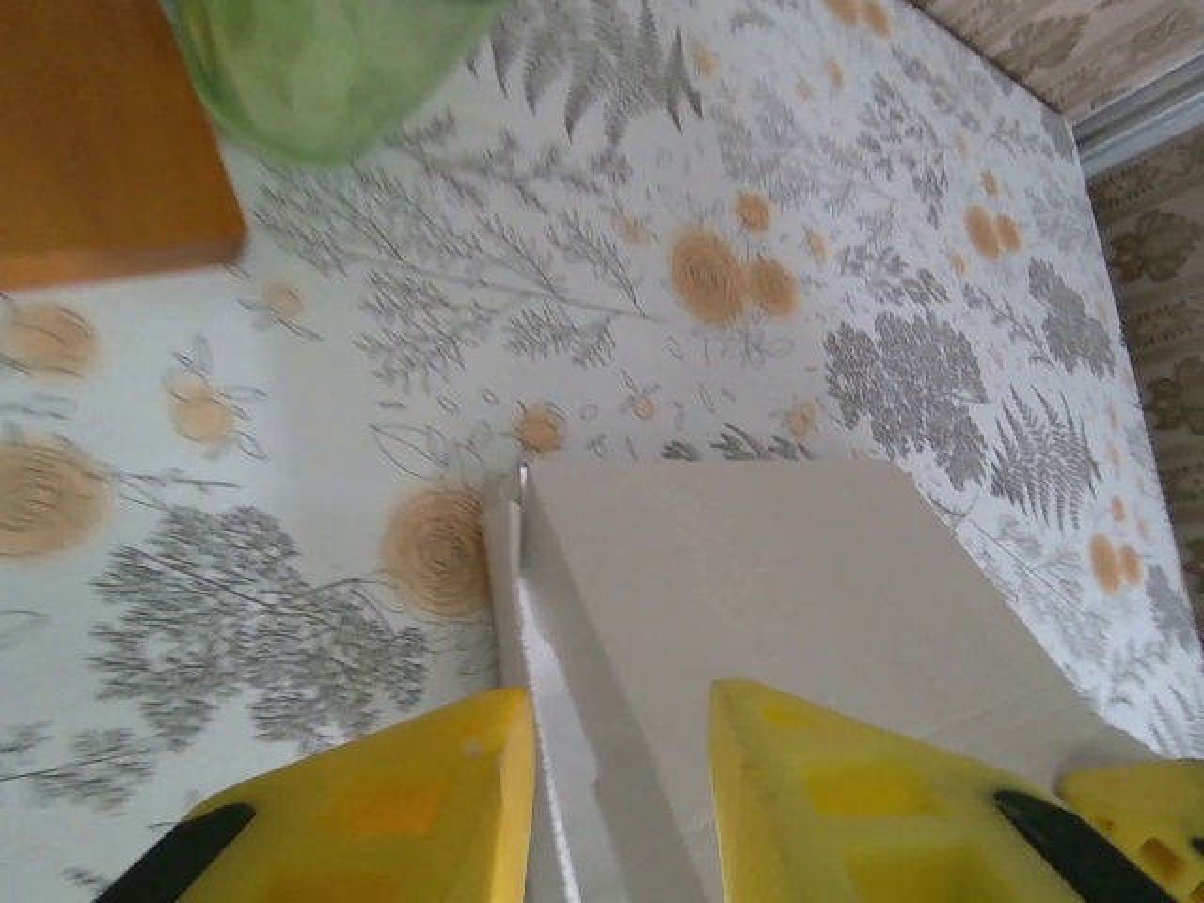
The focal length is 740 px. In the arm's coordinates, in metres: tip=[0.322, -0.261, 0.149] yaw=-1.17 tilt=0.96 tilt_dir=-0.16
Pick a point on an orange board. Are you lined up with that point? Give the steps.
Orange board: at (115, 187)
Going straight down, the gripper lands at: (322, 708)
Error right in the image ≈ -0.069 m
Error up in the image ≈ 0.124 m
Image right, in the arm's axes = (cos(yaw), sin(yaw)) = (cos(-1.17), sin(-1.17)) = (0.390, -0.921)
Image up, in the arm's axes = (-sin(yaw), cos(yaw)) = (0.921, 0.390)
Move = error right × image right + error up × image up = -0.069 × (0.390, -0.921) + 0.124 × (0.921, 0.390) = (0.087, 0.112) m
Goal = tip + move = (0.322, -0.261) + (0.087, 0.112) = (0.409, -0.149) m
Length of the move = √(0.087² + 0.112²) = 0.142 m
Lined up (within 0.02 m)? 0.142 ≥ 0.02, so no
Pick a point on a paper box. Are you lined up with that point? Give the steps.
Paper box: at (649, 582)
Going straight down, the gripper lands at: (322, 708)
Error right in the image ≈ 0.073 m
Error up in the image ≈ 0.034 m
Image right, in the arm's axes = (cos(yaw), sin(yaw)) = (cos(-1.17), sin(-1.17)) = (0.390, -0.921)
Image up, in the arm's axes = (-sin(yaw), cos(yaw)) = (0.921, 0.390)
Move = error right × image right + error up × image up = 0.073 × (0.390, -0.921) + 0.034 × (0.921, 0.390) = (0.060, -0.054) m
Goal = tip + move = (0.322, -0.261) + (0.060, -0.054) = (0.382, -0.315) m
Length of the move = √(0.060² + (-0.054)²) = 0.081 m
Lined up (within 0.02 m)? 0.081 ≥ 0.02, so no
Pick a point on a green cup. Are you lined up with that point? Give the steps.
Green cup: at (307, 79)
Going straight down, the gripper lands at: (322, 708)
Error right in the image ≈ -0.035 m
Error up in the image ≈ 0.151 m
Image right, in the arm's axes = (cos(yaw), sin(yaw)) = (cos(-1.17), sin(-1.17)) = (0.390, -0.921)
Image up, in the arm's axes = (-sin(yaw), cos(yaw)) = (0.921, 0.390)
Move = error right × image right + error up × image up = -0.035 × (0.390, -0.921) + 0.151 × (0.921, 0.390) = (0.125, 0.091) m
Goal = tip + move = (0.322, -0.261) + (0.125, 0.091) = (0.447, -0.170) m
Length of the move = √(0.125² + 0.091²) = 0.155 m
Lined up (within 0.02 m)? 0.155 ≥ 0.02, so no
